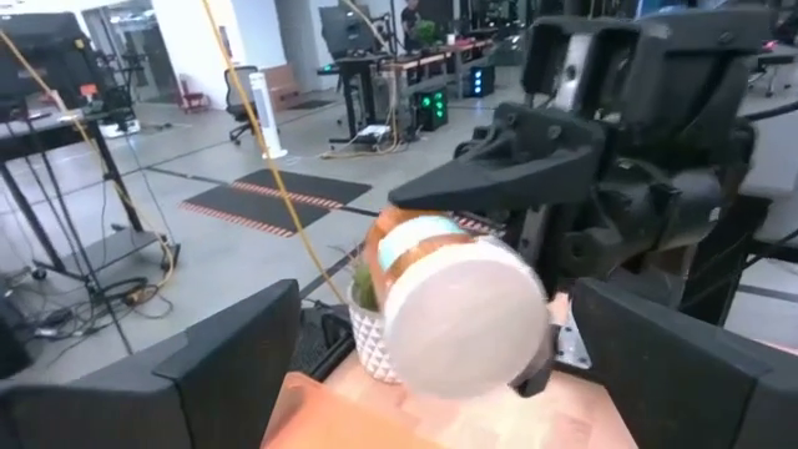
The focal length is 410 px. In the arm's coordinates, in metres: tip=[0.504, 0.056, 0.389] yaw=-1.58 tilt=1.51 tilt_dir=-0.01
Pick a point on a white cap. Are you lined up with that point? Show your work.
White cap: at (466, 313)
Where the gripper would land, going straight down: (439, 298)
Offset right in the image ≈ 0.007 m
Offset up in the image ≈ -0.006 m
Image right, in the arm's axes = (cos(yaw), sin(yaw)) = (cos(-1.58), sin(-1.58)) = (-0.009, -1.000)
Image up, in the arm's axes = (-sin(yaw), cos(yaw)) = (1.000, -0.009)
Move = offset right × image right + offset up × image up = 0.007 × (-0.009, -1.000) + (-0.006) × (1.000, -0.009) = (-0.006, -0.007) m
New position = tip + move = (0.504, 0.056) + (-0.006, -0.007) = (0.498, 0.049) m
Distance to move = √((-0.006)² + (-0.007)²) = 0.009 m
Lined up (within 0.02 m)? 0.009 < 0.02, so yes
